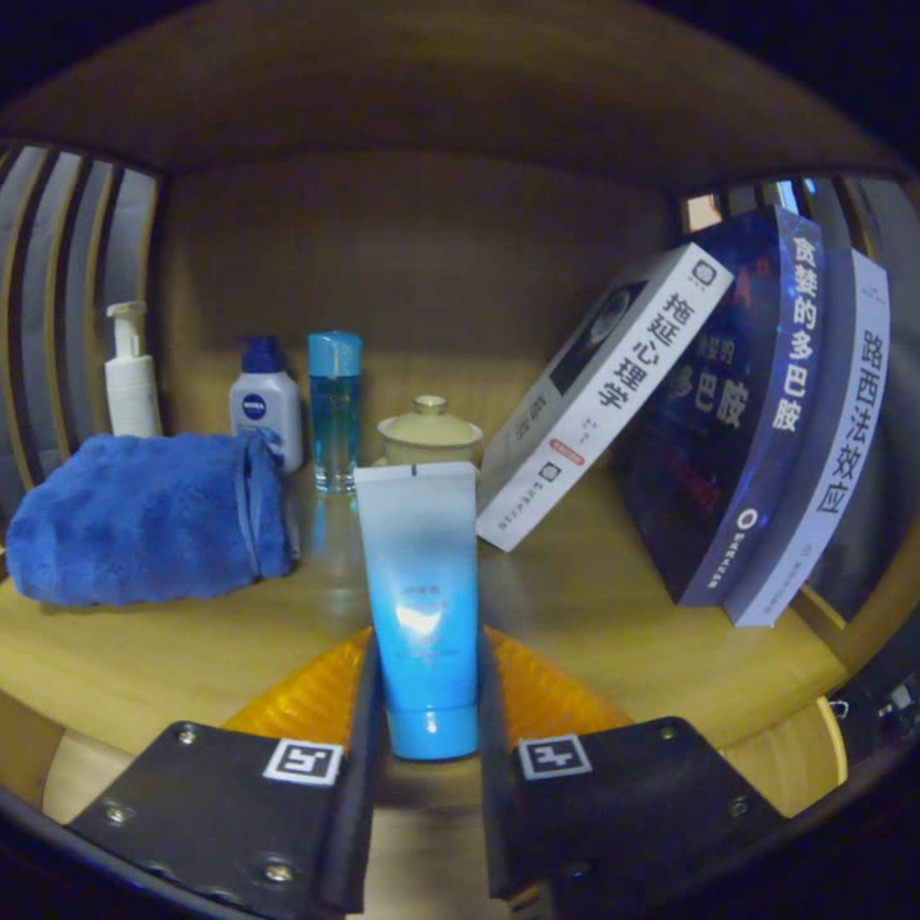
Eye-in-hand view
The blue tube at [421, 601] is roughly 3.2 cm across.
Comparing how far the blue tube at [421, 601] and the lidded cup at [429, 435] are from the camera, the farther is the lidded cup.
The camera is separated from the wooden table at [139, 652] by 15.1 cm.
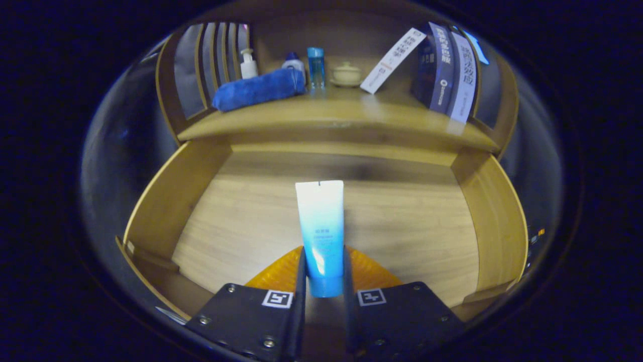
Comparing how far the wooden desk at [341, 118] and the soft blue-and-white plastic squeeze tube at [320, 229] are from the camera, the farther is the wooden desk.
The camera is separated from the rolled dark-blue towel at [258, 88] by 21.2 cm.
